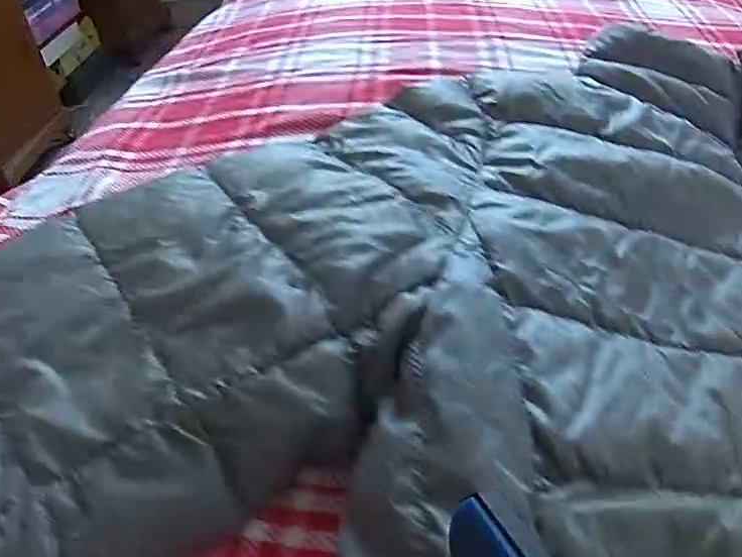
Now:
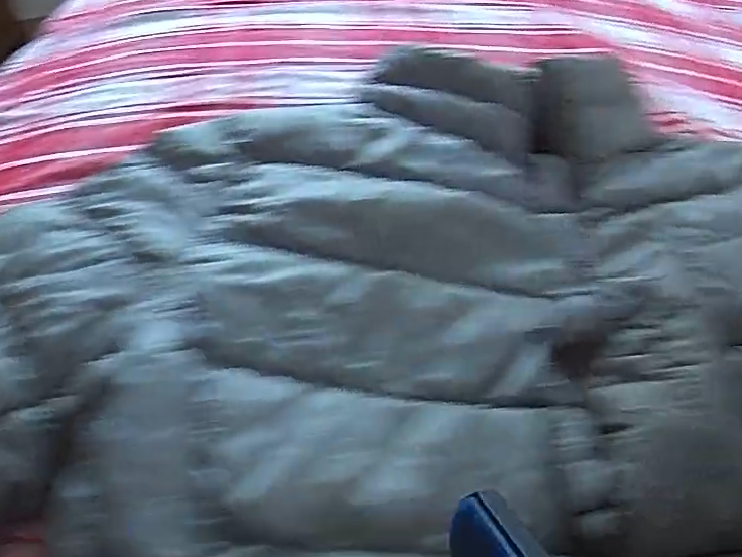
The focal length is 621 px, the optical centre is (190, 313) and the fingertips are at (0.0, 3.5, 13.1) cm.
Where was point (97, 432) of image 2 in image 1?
[429, 362]
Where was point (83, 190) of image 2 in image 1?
[329, 136]
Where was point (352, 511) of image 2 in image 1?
[673, 448]
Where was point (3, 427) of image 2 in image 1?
[302, 359]
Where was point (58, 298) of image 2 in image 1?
[347, 230]
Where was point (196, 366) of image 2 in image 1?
[504, 304]
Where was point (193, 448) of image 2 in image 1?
[522, 381]
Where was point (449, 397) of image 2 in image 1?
[722, 349]
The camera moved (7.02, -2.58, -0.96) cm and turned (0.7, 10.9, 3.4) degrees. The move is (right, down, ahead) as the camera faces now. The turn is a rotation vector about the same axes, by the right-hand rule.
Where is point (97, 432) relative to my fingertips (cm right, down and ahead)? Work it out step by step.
Same point in image 1: (429, 362)
Lens distortion: small
Corrected for the turn = (429, 362) rotated by (-0.7, -10.9, -3.4) degrees = (304, 357)
Parallax in x = 304 - 97 = 207 px
Pixels from centre = 304 - 190 = 114 px
Depth = (focal length · move right - pixels from centre · move ahead) / parallax = (621 · 7.02 - 114 · (-0.96)) / 207 = (4359.42 - (-109.44)) / 207 = 4468.86 / 207 = 21.6 cm
Right of the camera = (x - centre x) · depth / focal length = (97 - 190) · 21.6 / 621 = -3.2 cm
Down from the camera = (y - centre y) · depth / focal length = (432 - 313) · 21.6 / 621 = 4.1 cm
From the fingertips = (right, down, depth) - fingertips = (-3.2, 4.1, 21.6) - (0.0, 3.5, 13.1) = (-3.2, 0.6, 8.5) cm
Between the fingers? no
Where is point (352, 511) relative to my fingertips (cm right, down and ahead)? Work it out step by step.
Same point in image 1: (673, 448)
Lens distortion: too large to triangulate
Estimated depth ≈ 18.4 cm
Right of the camera ≈ 5.1 cm
Down from the camera ≈ 6.2 cm
From the fingertips = (right, down, depth) - fingertips = (5.1, 6.2, 18.4) - (0.0, 3.5, 13.1) = (5.1, 2.7, 5.3) cm
Between the fingers? no
